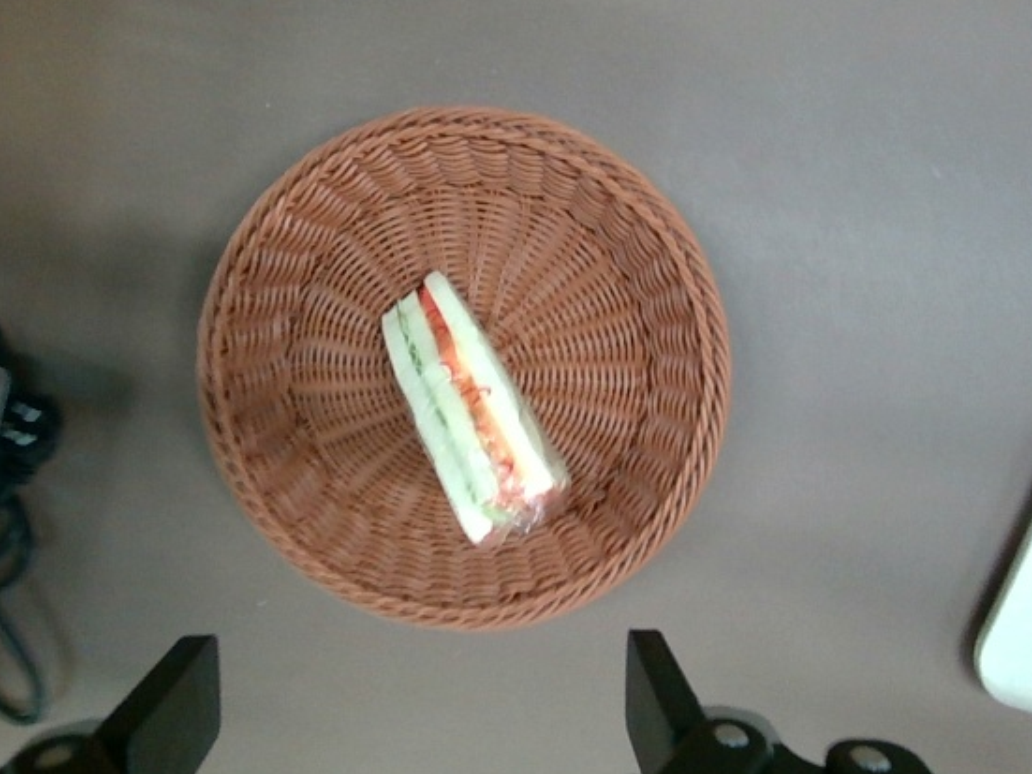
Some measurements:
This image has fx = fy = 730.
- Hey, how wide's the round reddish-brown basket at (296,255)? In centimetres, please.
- 29.0 centimetres, roughly.
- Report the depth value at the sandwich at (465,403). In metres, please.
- I'd say 0.363 metres.
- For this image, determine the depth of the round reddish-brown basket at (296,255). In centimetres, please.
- The camera is 41.4 centimetres from the round reddish-brown basket at (296,255).
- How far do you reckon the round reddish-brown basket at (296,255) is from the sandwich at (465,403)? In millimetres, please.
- Looks like 139 millimetres.
